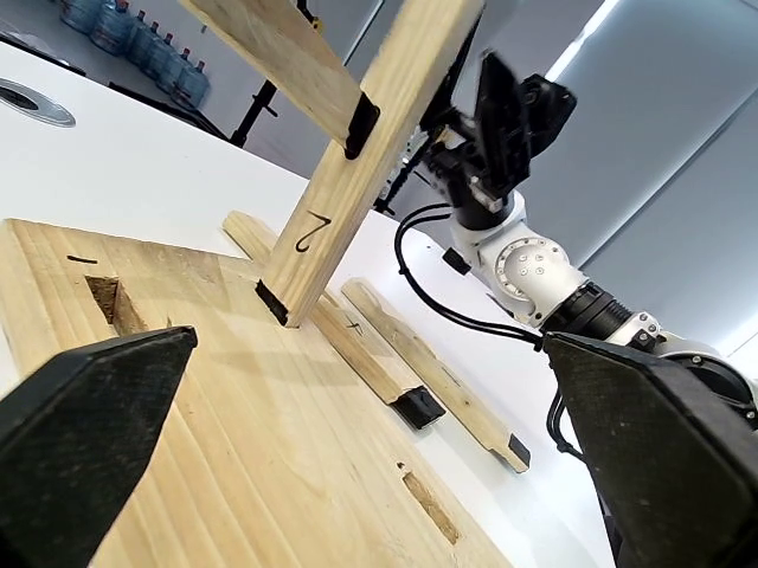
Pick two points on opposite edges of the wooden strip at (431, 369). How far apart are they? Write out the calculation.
Real size ≈ 24.1 cm
Opposite edges: (348, 283), (525, 468)
Size in pixels = √((525 − 348)² + (468 − 283)²) = 256 px
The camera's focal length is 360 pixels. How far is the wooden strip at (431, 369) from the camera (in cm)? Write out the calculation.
Distance from the camera = focal length × real size ÷ size in pixels = 360 × 24.1 ÷ 256 = 33.9 cm
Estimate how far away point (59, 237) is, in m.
0.155
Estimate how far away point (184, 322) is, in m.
0.170
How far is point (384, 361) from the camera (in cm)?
27.5
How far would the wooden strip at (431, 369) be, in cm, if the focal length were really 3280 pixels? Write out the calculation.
Distance from the camera = focal length × real size ÷ size in pixels = 3280 × 24.1 ÷ 256 = 308.8 cm
